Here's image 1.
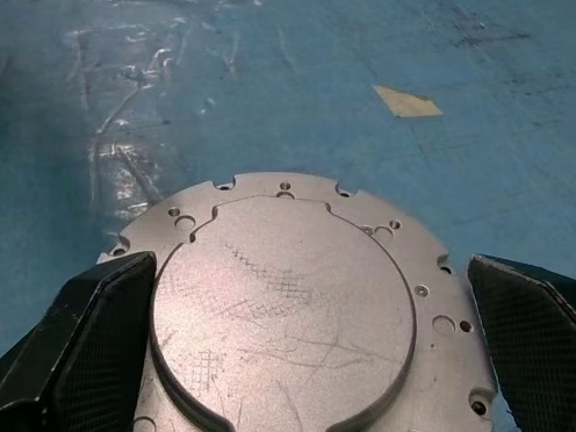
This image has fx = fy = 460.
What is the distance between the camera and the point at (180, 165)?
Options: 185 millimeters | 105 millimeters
185 millimeters
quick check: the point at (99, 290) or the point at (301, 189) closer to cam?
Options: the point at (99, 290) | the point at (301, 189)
the point at (99, 290)
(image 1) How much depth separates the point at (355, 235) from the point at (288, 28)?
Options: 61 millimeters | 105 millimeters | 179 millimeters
179 millimeters
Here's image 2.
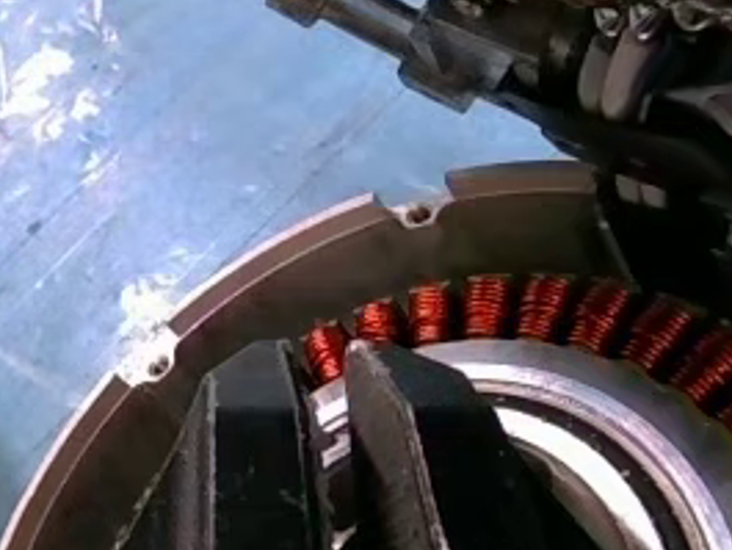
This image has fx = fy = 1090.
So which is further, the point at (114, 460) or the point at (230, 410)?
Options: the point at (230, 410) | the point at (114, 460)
the point at (114, 460)
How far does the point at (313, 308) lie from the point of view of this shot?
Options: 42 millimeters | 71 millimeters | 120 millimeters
120 millimeters
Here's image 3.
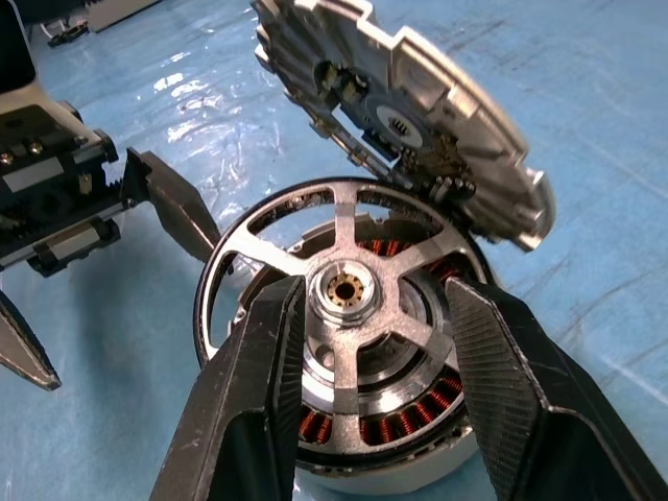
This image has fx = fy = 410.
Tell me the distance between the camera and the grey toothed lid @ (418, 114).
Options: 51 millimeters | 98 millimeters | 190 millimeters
98 millimeters
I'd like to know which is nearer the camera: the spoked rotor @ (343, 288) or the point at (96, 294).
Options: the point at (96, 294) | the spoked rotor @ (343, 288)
the spoked rotor @ (343, 288)
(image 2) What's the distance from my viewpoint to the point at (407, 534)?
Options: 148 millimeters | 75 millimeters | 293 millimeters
75 millimeters
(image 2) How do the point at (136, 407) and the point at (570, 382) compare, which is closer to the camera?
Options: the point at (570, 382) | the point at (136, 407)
the point at (570, 382)
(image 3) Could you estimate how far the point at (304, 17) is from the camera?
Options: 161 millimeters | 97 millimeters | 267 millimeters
97 millimeters
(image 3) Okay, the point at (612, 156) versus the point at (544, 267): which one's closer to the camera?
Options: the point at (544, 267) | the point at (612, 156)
the point at (544, 267)
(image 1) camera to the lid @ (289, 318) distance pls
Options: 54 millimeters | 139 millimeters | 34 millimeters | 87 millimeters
87 millimeters
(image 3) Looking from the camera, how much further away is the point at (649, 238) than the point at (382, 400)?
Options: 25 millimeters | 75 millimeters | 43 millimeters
43 millimeters
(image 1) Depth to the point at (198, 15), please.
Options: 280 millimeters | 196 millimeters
280 millimeters
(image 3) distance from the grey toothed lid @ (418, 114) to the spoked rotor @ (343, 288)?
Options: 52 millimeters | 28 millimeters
52 millimeters
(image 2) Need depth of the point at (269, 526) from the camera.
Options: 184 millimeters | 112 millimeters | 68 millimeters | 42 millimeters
68 millimeters
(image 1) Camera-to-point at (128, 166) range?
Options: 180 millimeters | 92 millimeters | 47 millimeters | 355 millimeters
180 millimeters
